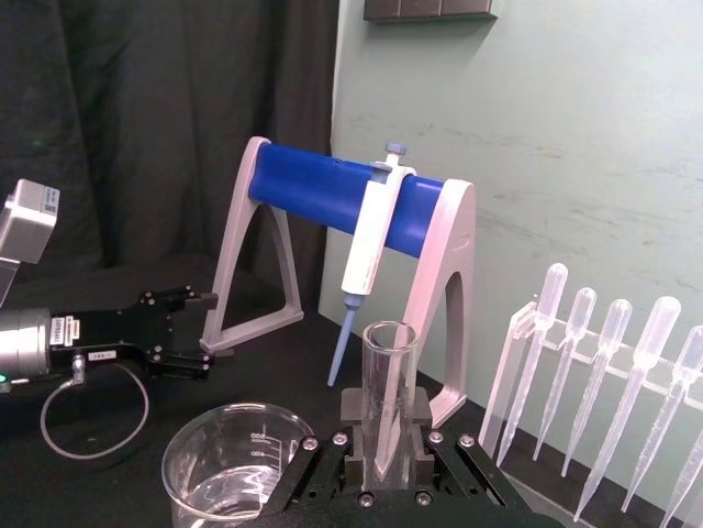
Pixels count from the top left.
Q1. which one is more distant the spot at [344, 94] or the tube at pixel [390, 380]
A1. The spot at [344, 94]

Q2. Can you tell how far the spot at [218, 23] is from the camera, in mm?
A2. 772 millimeters

Q3. Is the spot at [116, 155] located more distant from the camera compared to the spot at [583, 32]? Reply YES or NO.
A3. YES

